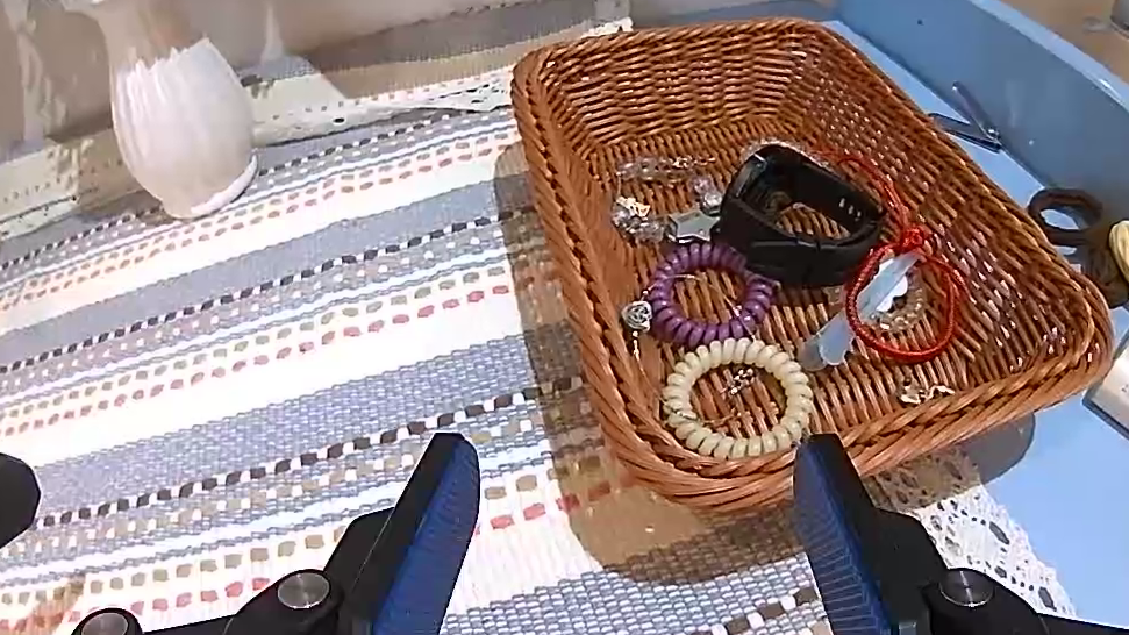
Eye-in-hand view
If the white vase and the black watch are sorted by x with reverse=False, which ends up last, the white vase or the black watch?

The black watch.

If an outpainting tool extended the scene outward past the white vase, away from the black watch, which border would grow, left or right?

Left.

